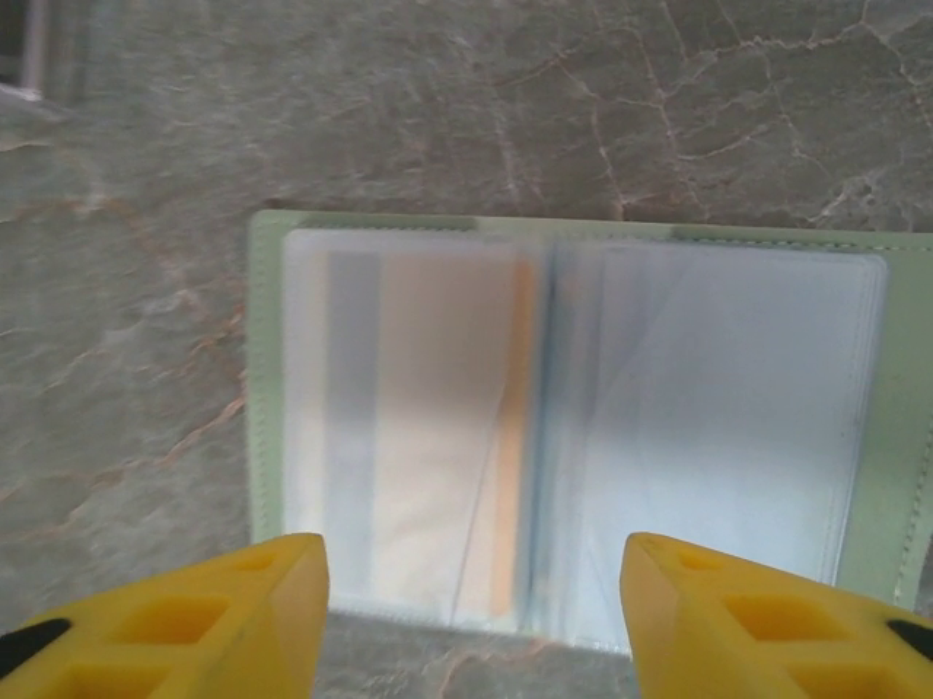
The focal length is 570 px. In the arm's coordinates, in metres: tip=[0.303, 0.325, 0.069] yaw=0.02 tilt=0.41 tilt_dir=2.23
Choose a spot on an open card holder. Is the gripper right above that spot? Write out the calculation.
Open card holder: pixel (572, 423)
Going straight down, the gripper lands at: (519, 472)
Gap right in the picture ≈ 0.012 m
Gap up in the picture ≈ 0.012 m
Picture right, in the arm's axes = (cos(yaw), sin(yaw)) = (cos(0.02), sin(0.02)) = (1.000, 0.020)
Picture up, in the arm's axes = (-sin(yaw), cos(yaw)) = (-0.020, 1.000)
Move = gap right × picture right + gap up × picture up = 0.012 × (1.000, 0.020) + 0.012 × (-0.020, 1.000) = (0.012, 0.012) m
Target = tip + move = (0.303, 0.325) + (0.012, 0.012) = (0.315, 0.337) m
Length of the move = √(0.012² + 0.012²) = 0.017 m
Lined up (within 0.02 m)? 0.017 < 0.02, so yes
